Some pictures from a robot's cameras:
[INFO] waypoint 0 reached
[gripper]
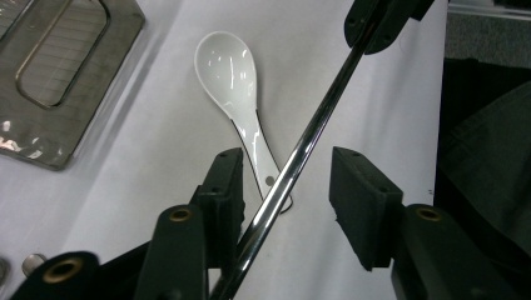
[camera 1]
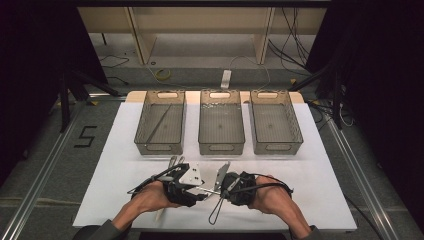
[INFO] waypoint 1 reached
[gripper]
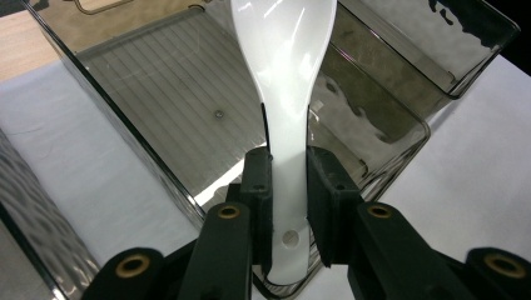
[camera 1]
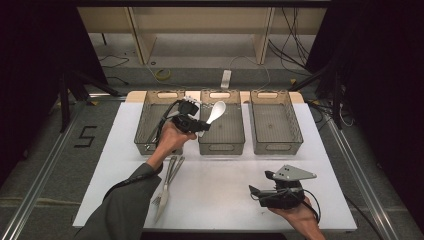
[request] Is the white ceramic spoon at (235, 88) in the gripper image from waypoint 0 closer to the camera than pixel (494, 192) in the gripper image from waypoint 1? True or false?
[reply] True.
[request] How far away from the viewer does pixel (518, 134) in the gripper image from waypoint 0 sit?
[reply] 8.5 inches.
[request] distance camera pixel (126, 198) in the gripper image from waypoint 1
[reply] 7.9 inches.
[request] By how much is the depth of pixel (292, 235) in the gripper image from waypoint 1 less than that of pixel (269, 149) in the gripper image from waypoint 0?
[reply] 3.5 inches.
